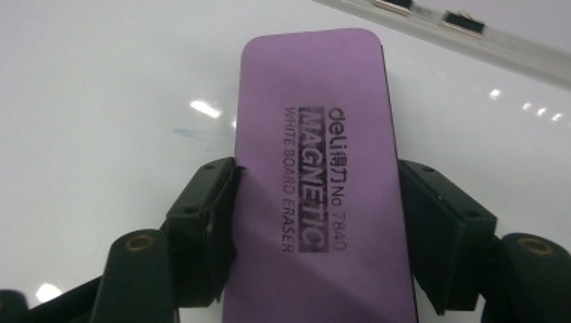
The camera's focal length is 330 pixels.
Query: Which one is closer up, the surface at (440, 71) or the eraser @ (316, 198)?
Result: the eraser @ (316, 198)
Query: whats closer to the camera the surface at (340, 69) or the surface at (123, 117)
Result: the surface at (340, 69)
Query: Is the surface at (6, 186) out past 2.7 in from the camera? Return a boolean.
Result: true
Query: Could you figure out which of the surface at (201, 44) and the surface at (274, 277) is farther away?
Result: the surface at (201, 44)
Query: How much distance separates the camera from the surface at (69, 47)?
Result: about 6.4 in
